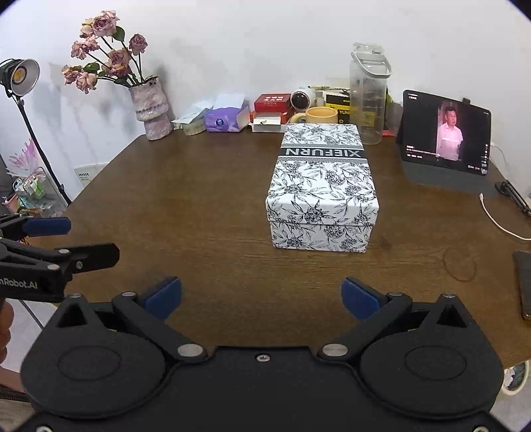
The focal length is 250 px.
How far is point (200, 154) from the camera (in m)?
0.699
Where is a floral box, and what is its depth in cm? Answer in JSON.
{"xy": [321, 203], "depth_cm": 32.8}
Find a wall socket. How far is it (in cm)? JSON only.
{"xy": [85, 173], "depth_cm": 125.2}
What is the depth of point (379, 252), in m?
0.377
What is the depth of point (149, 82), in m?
0.699
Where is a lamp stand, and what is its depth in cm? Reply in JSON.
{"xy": [61, 191], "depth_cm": 101.9}
